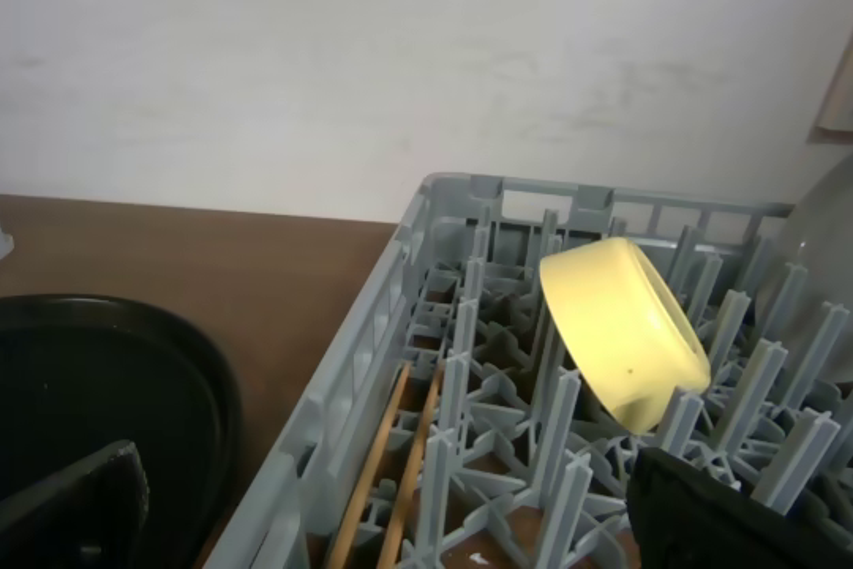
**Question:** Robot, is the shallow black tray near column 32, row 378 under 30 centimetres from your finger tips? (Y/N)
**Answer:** N

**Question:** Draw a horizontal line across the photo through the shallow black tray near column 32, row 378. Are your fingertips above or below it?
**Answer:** below

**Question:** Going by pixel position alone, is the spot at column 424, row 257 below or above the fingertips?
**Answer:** above

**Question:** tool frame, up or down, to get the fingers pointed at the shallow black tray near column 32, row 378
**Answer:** down

